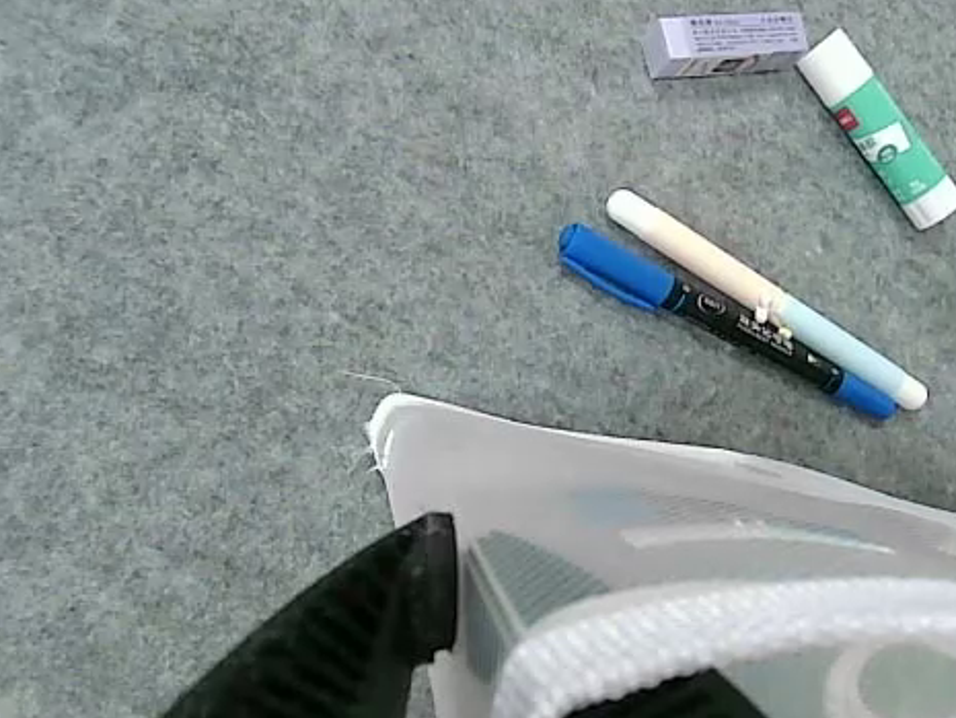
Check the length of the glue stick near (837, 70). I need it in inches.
3.0 in
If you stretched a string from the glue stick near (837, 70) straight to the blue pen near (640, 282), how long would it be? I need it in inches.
4.3 in
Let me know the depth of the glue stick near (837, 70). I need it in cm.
32.2 cm
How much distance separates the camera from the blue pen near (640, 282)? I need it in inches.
11.6 in
